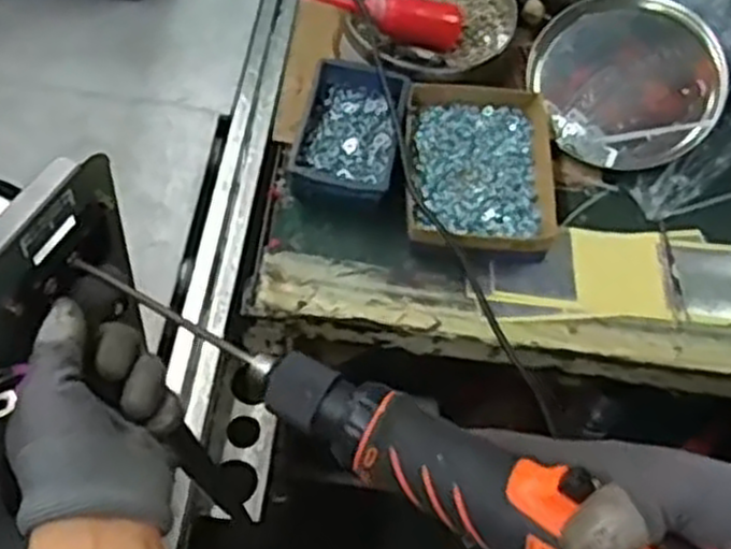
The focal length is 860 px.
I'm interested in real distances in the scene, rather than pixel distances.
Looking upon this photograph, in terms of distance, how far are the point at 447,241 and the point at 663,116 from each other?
0.287m

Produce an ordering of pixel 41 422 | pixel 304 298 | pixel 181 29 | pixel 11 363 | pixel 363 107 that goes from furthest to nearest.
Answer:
pixel 181 29, pixel 363 107, pixel 304 298, pixel 11 363, pixel 41 422

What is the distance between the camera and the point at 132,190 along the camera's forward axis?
0.840 m

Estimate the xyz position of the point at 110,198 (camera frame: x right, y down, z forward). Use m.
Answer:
(-0.142, -0.042, 0.470)

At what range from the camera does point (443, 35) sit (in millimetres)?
887

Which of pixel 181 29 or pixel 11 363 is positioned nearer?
pixel 11 363

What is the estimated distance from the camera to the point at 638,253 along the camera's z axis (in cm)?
81.5

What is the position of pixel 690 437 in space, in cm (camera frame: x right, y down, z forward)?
(42.3, 21.1, 115.5)

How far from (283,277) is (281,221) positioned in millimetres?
62

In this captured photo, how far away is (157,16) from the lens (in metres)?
0.946

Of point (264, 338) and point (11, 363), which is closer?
point (11, 363)

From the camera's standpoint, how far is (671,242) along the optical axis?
2.755 ft

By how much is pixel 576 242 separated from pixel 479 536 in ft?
1.620

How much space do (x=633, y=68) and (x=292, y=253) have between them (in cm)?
40.7

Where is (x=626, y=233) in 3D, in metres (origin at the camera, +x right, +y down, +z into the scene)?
(0.251, -0.040, 0.835)

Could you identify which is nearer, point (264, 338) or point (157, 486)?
point (157, 486)

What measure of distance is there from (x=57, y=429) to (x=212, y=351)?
14.08 inches

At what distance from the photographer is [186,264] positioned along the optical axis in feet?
2.604

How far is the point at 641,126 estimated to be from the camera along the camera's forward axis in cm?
87.1

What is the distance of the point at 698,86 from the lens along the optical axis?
86.3 centimetres

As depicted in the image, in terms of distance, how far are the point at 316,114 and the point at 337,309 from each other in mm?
198

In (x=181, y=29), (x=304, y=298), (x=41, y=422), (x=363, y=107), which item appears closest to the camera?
(x=41, y=422)

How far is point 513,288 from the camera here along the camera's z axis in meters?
0.811
